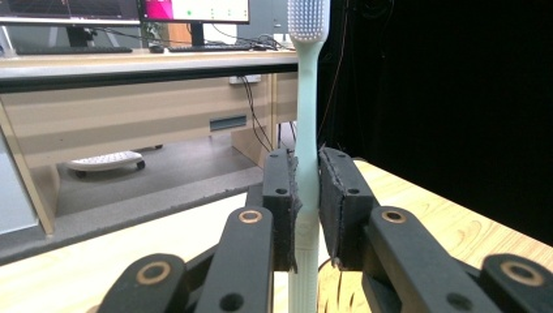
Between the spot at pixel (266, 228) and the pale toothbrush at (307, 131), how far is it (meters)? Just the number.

0.043

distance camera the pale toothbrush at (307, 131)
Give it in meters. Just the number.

0.098

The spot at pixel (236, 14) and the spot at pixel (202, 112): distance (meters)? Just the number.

0.649

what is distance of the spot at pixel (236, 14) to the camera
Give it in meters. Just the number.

1.628

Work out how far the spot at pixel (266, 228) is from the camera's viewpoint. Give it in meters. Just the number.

0.067

